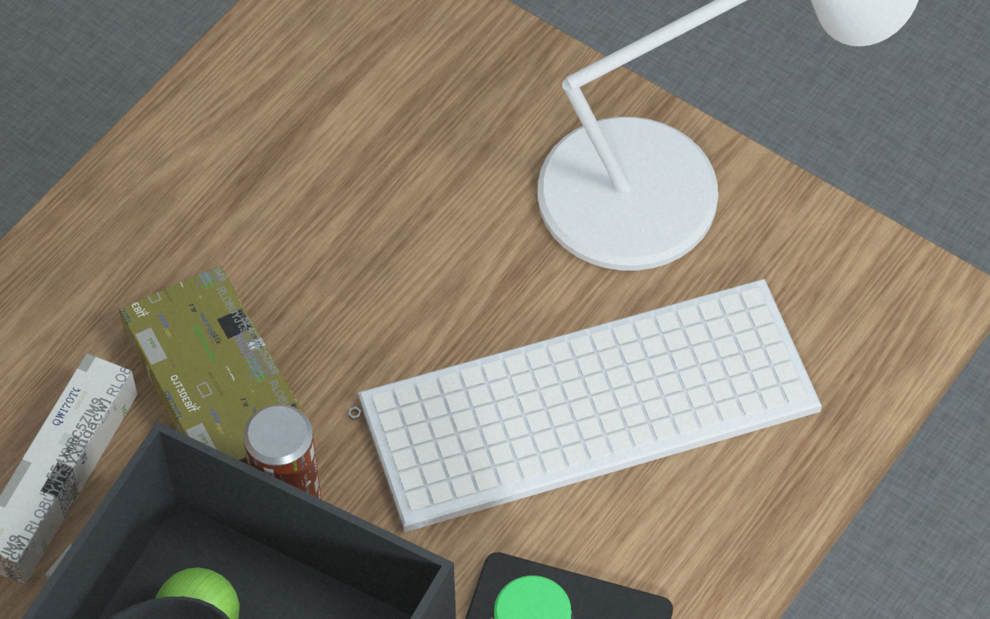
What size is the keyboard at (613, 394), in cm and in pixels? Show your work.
Physical span ≈ 35.8 cm
Edges: (380, 462), (793, 343)
Span in the image = sqrt((793 - 380)^2 + (462 - 343)^2) = 430 px
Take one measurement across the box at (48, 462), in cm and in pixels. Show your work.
Physical span ≈ 5.4 cm
Edges: (28, 450), (84, 484)
Span in the image = sqrt((84 - 28)^2 + (484 - 450)^2) = 66 px
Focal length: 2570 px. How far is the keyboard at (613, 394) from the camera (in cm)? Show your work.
Depth = focal length * physical span / span in the image = 2570 * 35.8 / 430 = 214.0 cm
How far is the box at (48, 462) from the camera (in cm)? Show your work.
Depth = focal length * physical span / span in the image = 2570 * 5.4 / 66 = 210.3 cm
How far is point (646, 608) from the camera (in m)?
2.02
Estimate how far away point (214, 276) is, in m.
2.15
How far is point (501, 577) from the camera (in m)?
2.03
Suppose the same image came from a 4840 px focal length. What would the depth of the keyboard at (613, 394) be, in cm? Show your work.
Depth = focal length * physical span / span in the image = 4840 * 35.8 / 430 = 403.0 cm
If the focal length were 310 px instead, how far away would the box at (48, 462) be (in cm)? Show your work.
Depth = focal length * physical span / span in the image = 310 * 5.4 / 66 = 25.4 cm
